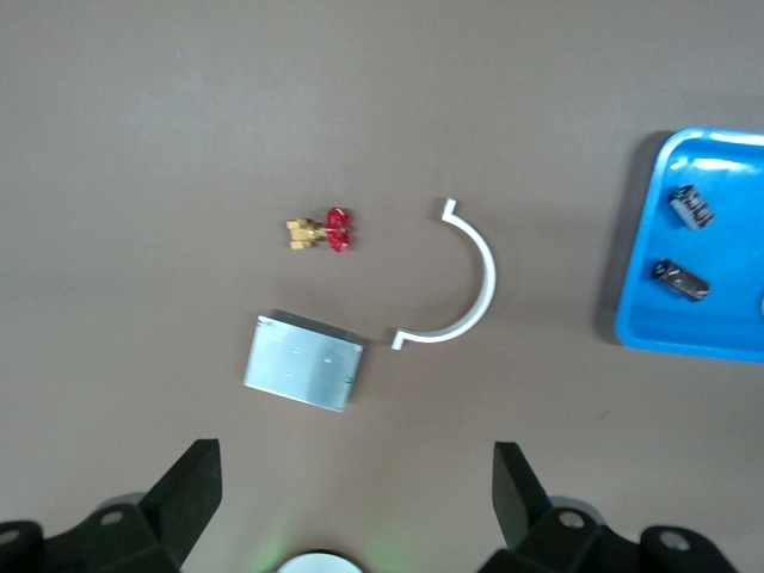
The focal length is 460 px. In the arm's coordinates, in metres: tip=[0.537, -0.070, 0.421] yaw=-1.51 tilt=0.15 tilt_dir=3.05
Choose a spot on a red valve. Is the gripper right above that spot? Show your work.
Red valve: pixel (338, 220)
Going straight down, the gripper lands at: (385, 262)
Error right in the picture ≈ -0.052 m
Error up in the picture ≈ 0.056 m
Picture right, in the arm's axes = (cos(yaw), sin(yaw)) = (cos(-1.51), sin(-1.51)) = (0.061, -0.998)
Picture up, in the arm's axes = (-sin(yaw), cos(yaw)) = (0.998, 0.061)
Move = error right · picture right + error up · picture up = -0.052 · (0.061, -0.998) + 0.056 · (0.998, 0.061) = (0.053, 0.055) m
New position = tip + move = (0.537, -0.070) + (0.053, 0.055) = (0.590, -0.015) m
Distance to move = √(0.053² + 0.055²) = 0.076 m
Lined up (within 0.02 m)? 0.076 ≥ 0.02, so no
